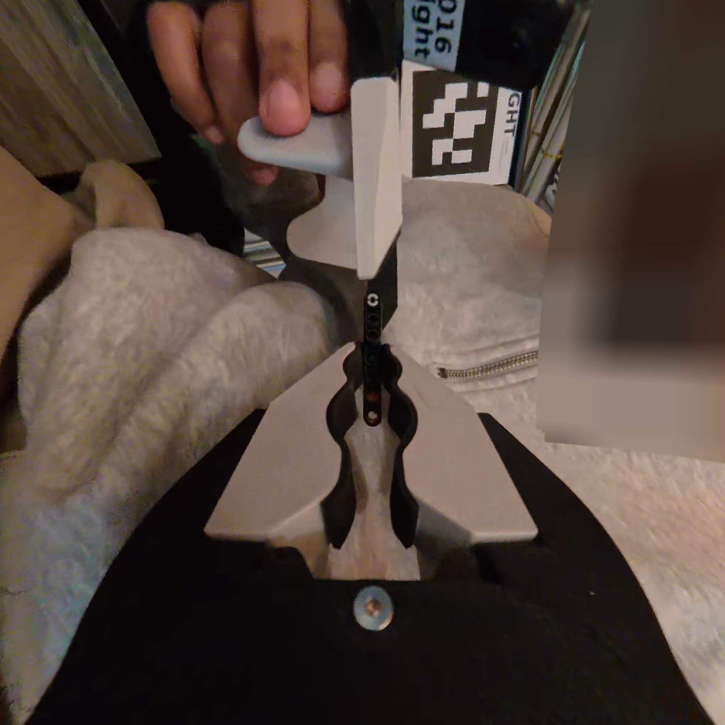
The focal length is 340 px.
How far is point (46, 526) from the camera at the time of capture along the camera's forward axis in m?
0.094

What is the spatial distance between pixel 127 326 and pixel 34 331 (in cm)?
2.7

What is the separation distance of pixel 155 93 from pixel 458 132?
1.777 feet

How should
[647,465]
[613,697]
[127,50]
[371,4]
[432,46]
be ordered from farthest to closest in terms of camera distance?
[127,50] → [432,46] → [647,465] → [371,4] → [613,697]

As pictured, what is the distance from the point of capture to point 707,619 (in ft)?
0.449

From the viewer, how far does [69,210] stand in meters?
0.189

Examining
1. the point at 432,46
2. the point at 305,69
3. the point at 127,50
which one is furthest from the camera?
the point at 127,50

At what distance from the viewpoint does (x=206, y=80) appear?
0.527 ft

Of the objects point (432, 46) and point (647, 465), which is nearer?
point (647, 465)

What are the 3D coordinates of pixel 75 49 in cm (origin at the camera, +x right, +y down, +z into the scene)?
(-109.3, -119.6, 141.8)

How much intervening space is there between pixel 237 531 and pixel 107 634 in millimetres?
21

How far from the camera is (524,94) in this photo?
60.1cm

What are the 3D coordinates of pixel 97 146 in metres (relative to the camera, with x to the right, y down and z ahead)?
(-1.015, -0.828, 1.403)

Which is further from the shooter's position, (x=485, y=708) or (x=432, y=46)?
(x=432, y=46)

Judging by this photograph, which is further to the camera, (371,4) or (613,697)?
(371,4)

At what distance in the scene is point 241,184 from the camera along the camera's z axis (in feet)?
0.872

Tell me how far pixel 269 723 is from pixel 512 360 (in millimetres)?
179

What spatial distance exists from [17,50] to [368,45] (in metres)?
1.686

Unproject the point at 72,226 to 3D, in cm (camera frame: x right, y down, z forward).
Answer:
(-14.6, -6.8, 18.3)

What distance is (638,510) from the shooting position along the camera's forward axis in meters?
0.162

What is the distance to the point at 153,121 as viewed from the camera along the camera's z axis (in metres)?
0.266

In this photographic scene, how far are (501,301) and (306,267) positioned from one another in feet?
0.418

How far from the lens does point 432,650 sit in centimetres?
4.4
